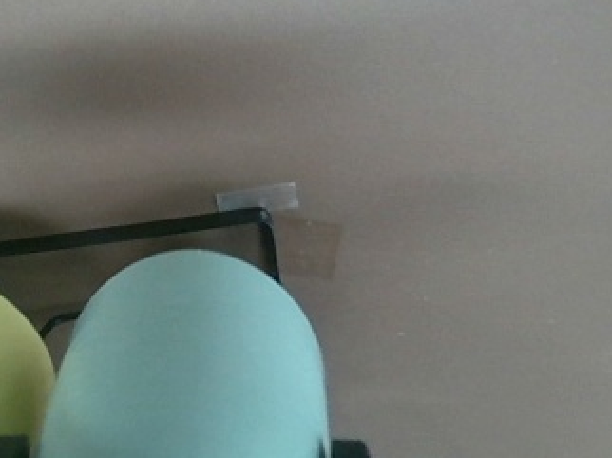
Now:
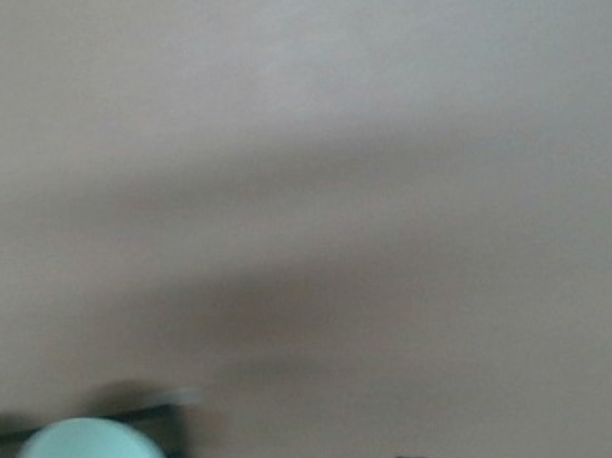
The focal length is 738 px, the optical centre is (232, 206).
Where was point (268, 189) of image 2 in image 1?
out of view
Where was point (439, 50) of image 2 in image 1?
out of view
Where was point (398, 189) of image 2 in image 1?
out of view
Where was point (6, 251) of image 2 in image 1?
out of view
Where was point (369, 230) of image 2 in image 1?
out of view
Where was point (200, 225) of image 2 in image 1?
out of view
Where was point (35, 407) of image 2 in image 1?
[39, 201]
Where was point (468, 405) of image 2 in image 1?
out of view
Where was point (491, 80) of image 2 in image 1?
out of view
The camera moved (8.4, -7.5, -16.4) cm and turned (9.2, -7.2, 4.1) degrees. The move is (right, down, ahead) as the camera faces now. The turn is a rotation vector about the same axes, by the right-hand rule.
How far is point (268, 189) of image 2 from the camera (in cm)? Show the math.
Same point in image 1: out of view, so can't triangulate
Depth by eye ≈ 41.1 cm
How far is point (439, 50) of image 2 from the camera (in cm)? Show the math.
Same point in image 1: out of view, so can't triangulate
Depth by eye ≈ 39.0 cm
